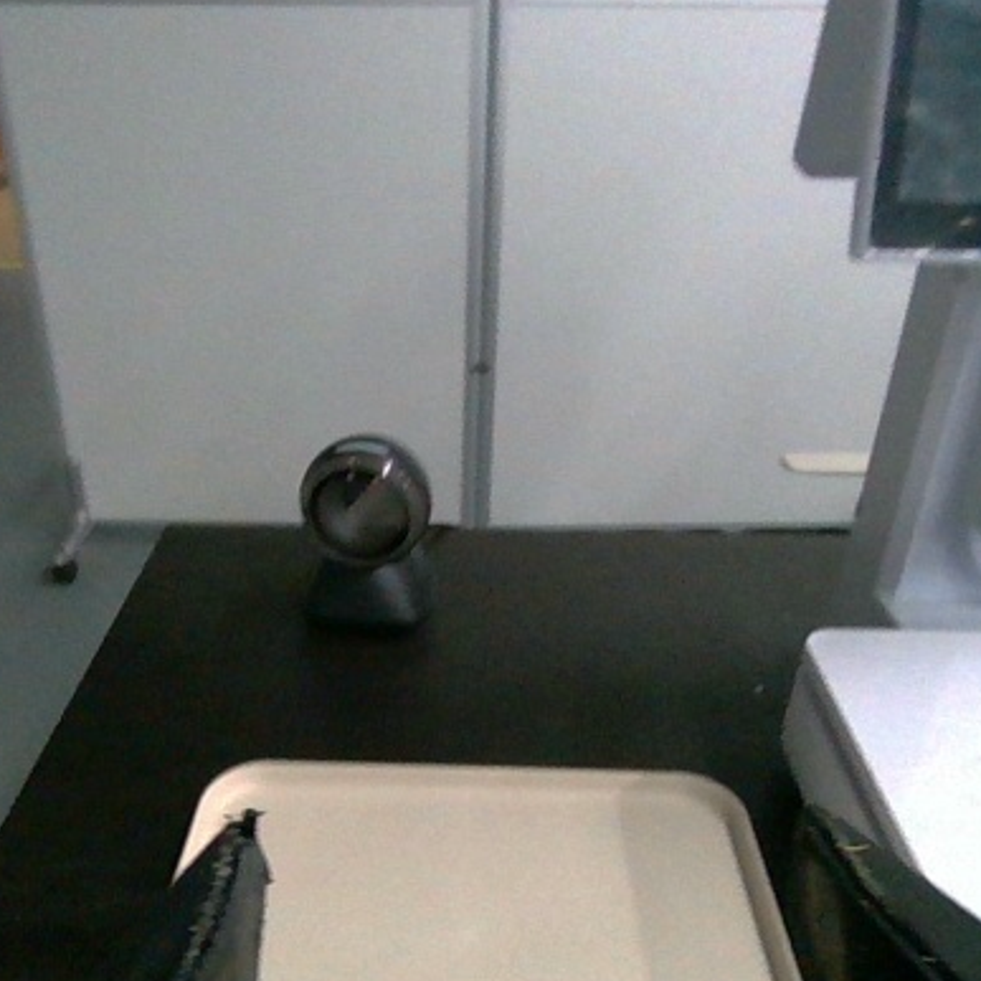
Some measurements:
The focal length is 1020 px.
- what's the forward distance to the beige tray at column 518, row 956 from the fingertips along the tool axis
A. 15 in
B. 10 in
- B
